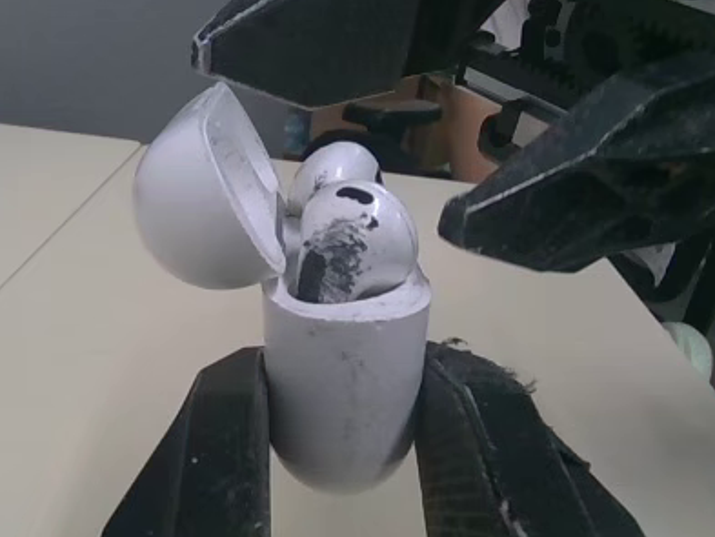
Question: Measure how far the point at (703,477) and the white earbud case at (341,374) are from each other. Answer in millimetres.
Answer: around 270 mm

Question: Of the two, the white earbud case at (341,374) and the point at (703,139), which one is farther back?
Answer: the point at (703,139)

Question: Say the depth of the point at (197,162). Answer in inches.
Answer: around 3.0 in

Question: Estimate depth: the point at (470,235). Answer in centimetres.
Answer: around 9.5 cm

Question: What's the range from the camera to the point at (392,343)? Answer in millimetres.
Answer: around 78 mm

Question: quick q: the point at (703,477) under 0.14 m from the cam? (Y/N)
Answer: N

